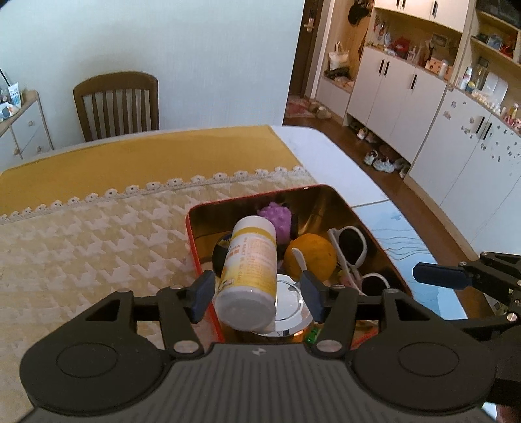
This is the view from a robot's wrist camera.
**If a portrait-mode effect kept the foreground crisp and blurred the background, which of the white-and-yellow bottle near <248, 271> or the purple knobbly ball would end up sharper?**
The white-and-yellow bottle

**Would it be accurate to say the purple knobbly ball is farther from the camera than the white-and-yellow bottle near <248, 271>?**
Yes

**Suppose the picture is drawn on a screen starting at its bottom row. Which shows up first, the shiny round metal lid or the purple knobbly ball?**
The shiny round metal lid

